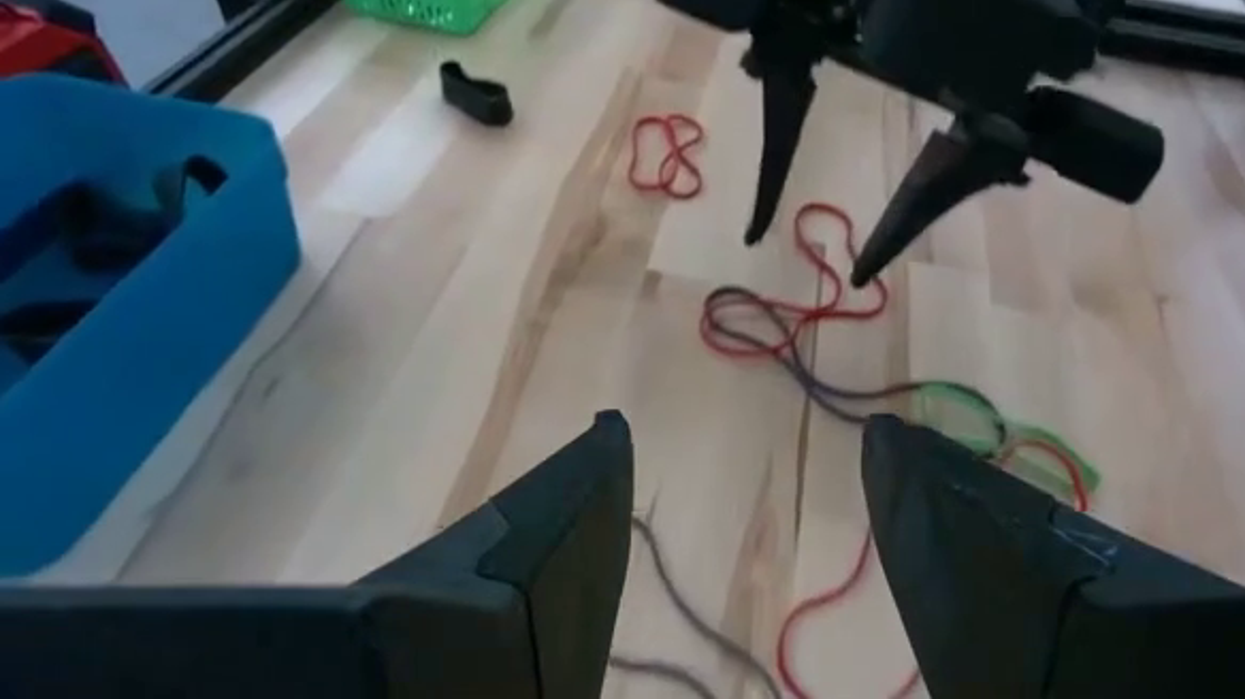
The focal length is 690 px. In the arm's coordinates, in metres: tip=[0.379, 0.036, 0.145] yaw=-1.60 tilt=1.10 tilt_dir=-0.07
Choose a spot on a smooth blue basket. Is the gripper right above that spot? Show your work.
Smooth blue basket: pixel (92, 403)
Going straight down, the gripper lands: below the picture
Gap right in the picture ≈ -0.197 m
Gap up in the picture ≈ 0.072 m
Picture right, in the arm's axes = (cos(yaw), sin(yaw)) = (cos(-1.60), sin(-1.60)) = (-0.029, -1.000)
Picture up, in the arm's axes = (-sin(yaw), cos(yaw)) = (1.000, -0.029)
Move = gap right · picture right + gap up · picture up = -0.197 · (-0.029, -1.000) + 0.072 · (1.000, -0.029) = (0.078, 0.195) m
Target = tip + move = (0.379, 0.036) + (0.078, 0.195) = (0.457, 0.231) m
Length of the move = √(0.078² + 0.195²) = 0.210 m
Lined up (within 0.02 m)? 0.210 ≥ 0.02, so no
